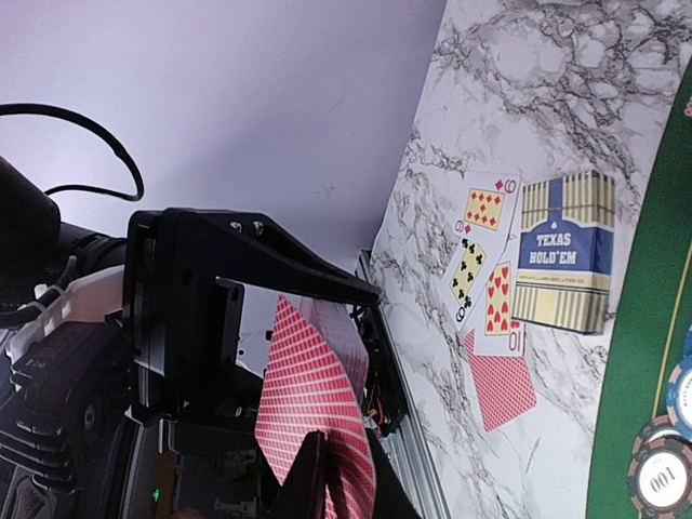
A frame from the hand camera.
### How far does the camera sit from the spot at (x=23, y=190) in m? Answer in JSON.
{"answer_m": 0.129}

### In this picture, how far from the camera is the spot at (x=620, y=27) in m? Answer in JSON.
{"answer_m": 0.155}

### Say which is more distant from the camera: the spot at (x=400, y=116) or the spot at (x=569, y=134). Answer in JSON.
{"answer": "spot at (x=400, y=116)"}

### Give me the depth of the spot at (x=641, y=176). Answer in m. Answer in JSON.
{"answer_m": 0.151}

